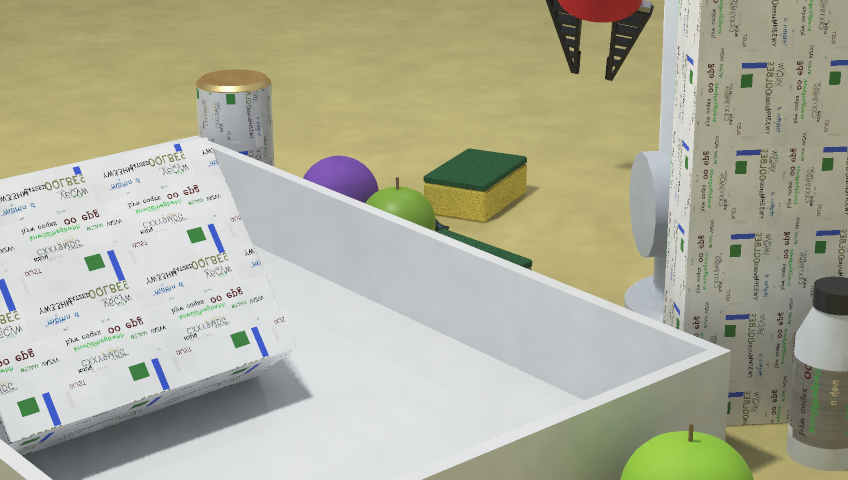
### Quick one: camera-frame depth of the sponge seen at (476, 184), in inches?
Looks like 55.1 inches.

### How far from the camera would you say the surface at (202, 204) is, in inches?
About 42.1 inches from the camera.

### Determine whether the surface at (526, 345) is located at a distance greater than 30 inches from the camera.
yes

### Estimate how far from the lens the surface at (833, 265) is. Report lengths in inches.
It's roughly 39.8 inches from the lens.

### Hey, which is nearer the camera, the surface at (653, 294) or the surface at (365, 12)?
That would be the surface at (653, 294).

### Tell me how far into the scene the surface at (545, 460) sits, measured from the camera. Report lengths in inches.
Looks like 34.9 inches.

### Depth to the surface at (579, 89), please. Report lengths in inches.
Roughly 71.9 inches from the viewpoint.

